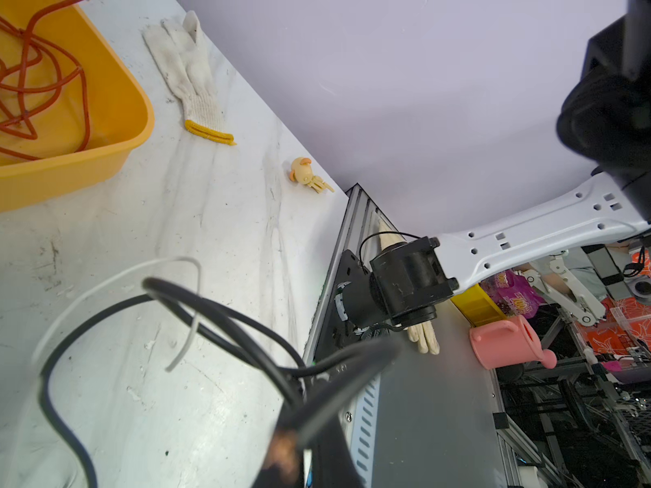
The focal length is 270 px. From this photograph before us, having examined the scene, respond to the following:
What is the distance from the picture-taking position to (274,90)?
0.553m

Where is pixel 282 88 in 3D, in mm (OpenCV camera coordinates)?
(-89, -296, 550)

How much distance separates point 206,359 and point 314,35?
0.518 metres

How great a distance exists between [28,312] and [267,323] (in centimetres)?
18.9

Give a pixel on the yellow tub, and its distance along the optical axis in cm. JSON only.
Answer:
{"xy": [52, 177], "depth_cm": 16.9}

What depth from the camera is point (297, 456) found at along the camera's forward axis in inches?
2.53

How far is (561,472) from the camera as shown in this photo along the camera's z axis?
0.710 m

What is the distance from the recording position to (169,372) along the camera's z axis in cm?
21.3

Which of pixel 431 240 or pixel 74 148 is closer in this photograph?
pixel 74 148

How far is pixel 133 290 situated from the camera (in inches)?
8.58

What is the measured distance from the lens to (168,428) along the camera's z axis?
0.198 metres

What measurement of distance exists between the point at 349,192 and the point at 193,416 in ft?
1.661

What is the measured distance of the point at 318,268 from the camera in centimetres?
40.5

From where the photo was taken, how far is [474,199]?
60.2 centimetres

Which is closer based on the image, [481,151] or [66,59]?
[66,59]

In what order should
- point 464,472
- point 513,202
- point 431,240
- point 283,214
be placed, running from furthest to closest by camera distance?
1. point 513,202
2. point 464,472
3. point 283,214
4. point 431,240

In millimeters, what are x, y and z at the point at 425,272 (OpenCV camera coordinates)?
(108, 29, 307)

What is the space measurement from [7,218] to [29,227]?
12 millimetres
